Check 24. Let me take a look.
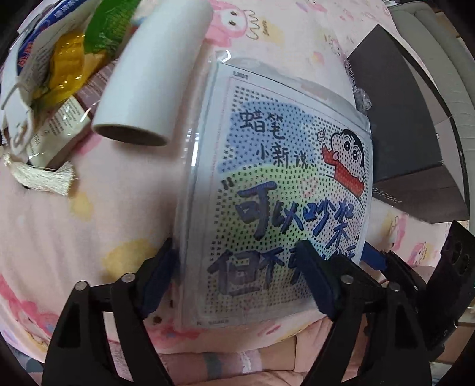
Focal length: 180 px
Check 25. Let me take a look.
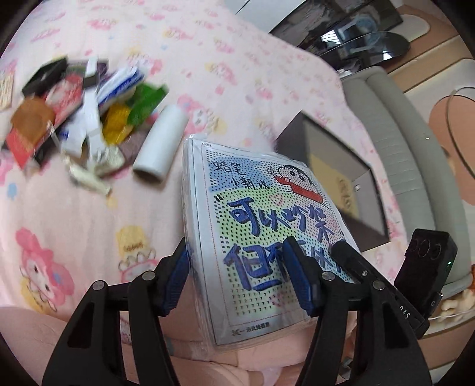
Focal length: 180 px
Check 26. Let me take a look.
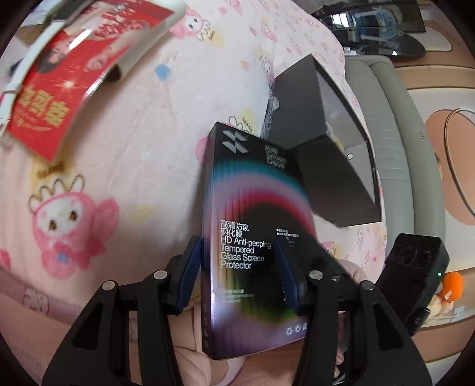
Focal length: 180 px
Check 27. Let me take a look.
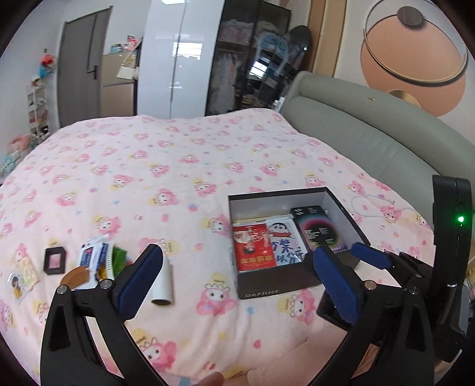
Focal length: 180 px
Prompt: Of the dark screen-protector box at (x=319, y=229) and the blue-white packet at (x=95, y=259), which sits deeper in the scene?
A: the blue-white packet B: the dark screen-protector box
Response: B: the dark screen-protector box

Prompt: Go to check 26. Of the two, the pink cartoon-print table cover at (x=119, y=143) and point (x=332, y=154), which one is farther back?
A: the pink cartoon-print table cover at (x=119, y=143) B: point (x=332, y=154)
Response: B: point (x=332, y=154)

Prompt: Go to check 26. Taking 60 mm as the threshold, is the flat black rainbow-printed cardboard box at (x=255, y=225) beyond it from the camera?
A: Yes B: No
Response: A: Yes

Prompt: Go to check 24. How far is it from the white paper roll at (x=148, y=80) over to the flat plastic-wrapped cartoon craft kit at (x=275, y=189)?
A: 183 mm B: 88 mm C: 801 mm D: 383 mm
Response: B: 88 mm

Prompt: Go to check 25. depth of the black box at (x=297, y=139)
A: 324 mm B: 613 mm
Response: A: 324 mm

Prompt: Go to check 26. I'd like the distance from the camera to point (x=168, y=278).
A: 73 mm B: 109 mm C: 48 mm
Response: A: 73 mm

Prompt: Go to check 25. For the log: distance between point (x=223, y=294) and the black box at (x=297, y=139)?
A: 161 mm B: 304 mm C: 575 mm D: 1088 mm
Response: B: 304 mm

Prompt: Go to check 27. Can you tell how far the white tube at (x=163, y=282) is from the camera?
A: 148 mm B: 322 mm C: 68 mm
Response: B: 322 mm

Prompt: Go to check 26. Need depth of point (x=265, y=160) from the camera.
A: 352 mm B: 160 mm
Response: B: 160 mm

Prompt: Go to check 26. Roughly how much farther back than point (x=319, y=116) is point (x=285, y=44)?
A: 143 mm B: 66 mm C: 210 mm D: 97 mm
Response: C: 210 mm

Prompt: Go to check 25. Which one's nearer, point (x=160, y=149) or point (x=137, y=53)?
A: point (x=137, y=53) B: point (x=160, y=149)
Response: B: point (x=160, y=149)

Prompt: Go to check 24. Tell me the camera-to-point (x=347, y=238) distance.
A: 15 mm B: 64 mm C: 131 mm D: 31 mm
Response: C: 131 mm

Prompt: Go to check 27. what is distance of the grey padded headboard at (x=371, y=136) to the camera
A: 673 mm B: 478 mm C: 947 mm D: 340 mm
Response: A: 673 mm

